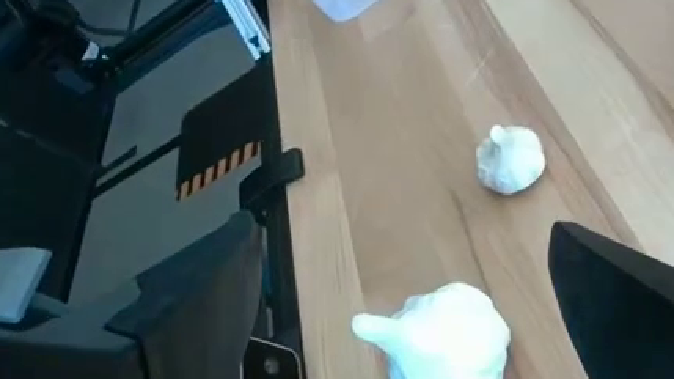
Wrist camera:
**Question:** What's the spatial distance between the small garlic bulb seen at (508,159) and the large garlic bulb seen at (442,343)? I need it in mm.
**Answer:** 99 millimeters.

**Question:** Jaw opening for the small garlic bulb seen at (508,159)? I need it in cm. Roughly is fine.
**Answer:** 3 centimeters.

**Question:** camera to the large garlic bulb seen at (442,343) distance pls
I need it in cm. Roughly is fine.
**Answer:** 20 centimeters.

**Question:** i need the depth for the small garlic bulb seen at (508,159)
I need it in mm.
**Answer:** 257 millimeters.

